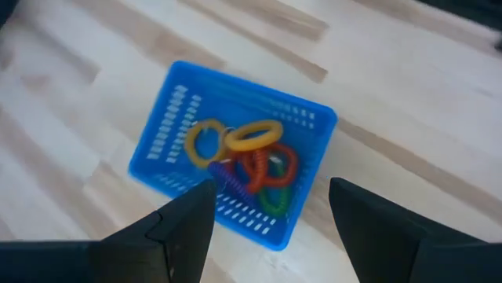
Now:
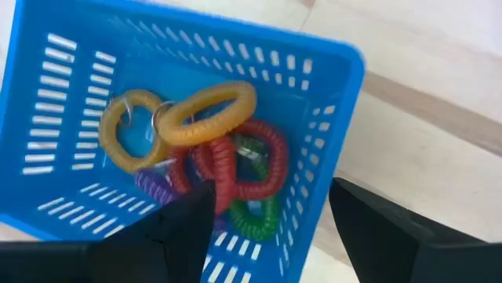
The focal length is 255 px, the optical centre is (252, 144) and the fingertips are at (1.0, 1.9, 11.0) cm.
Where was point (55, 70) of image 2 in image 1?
[175, 103]
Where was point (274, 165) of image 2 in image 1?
[289, 168]
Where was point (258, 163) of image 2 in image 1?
[281, 168]
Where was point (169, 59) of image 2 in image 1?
[234, 102]
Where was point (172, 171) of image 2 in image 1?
[227, 166]
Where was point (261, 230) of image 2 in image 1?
[277, 210]
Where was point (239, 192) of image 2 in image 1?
[266, 181]
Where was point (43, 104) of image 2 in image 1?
[165, 121]
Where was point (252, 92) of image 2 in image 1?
[281, 126]
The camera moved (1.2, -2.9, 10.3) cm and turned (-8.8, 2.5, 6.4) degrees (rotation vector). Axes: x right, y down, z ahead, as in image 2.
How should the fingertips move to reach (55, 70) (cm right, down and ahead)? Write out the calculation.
Same point in image 1: (175, 103)
Lens distortion: small
Without the rotation = (175, 103) rotated by (8.8, -2.5, -6.4) degrees = (153, 71)
Disparity in x = 153 - 55 = 98 px
Pixels from centre = 153 - 252 = -99 px
Depth = (focal length · move right - pixels from centre · move ahead) / disparity = (255 · 1.2 - (-99) · 10.3) / 98 = (306 - (-1019.7)) / 98 = 1325.7 / 98 = 13.5 cm
Right of the camera ≈ -10.6 cm
Down from the camera ≈ -4.0 cm
Offset = (right, down, depth) - fingertips = (-10.6, -4.0, 13.5) - (1.0, 1.9, 11.0) = (-11.6, -5.9, 2.5) cm
Would the fingertips close on that exact spot? no
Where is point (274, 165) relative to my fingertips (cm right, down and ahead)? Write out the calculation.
Same point in image 1: (289, 168)
Lens distortion: small
Without the rotation = (289, 168) rotated by (8.8, -2.5, -6.4) degrees = (278, 125)
Disparity in y = 125 - 165 = -40 px
Pixels from centre = 125 - 144 = -19 px
Depth = (focal length · move down - pixels from centre · move ahead) / disparity = (255 · (-2.9) - (-19) · 10.3) / (-40) = (-739.5 - (-195.7)) / (-40) = -543.8 / (-40) = 13.6 cm
Right of the camera = (x - centre x) · depth / focal length = (274 - 252) · 13.6 / 255 = 1.2 cm
Down from the camera = (y - centre y) · depth / focal length = (165 - 144) · 13.6 / 255 = 1.1 cm
Offset = (right, down, depth) - fingertips = (1.2, 1.1, 13.6) - (1.0, 1.9, 11.0) = (0.2, -0.8, 2.6) cm
Would the fingertips close on that exact spot? no
